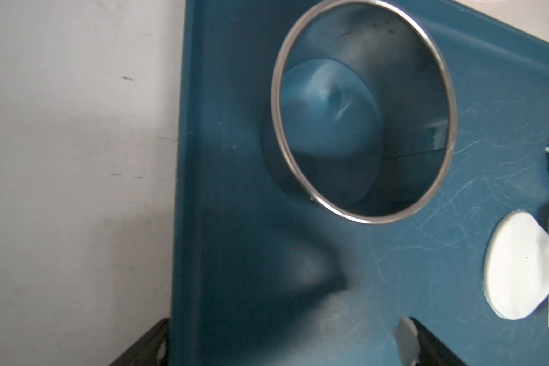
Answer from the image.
Q1. What lateral offset separates the dumpling wrapper at (520, 262) from the gripper's fingertips? Measure in meters.
A1. right 0.156 metres

Q2. Give the straight-line distance between the blue tray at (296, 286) and the tool tip. Measure in meters.
A2. 0.018 metres

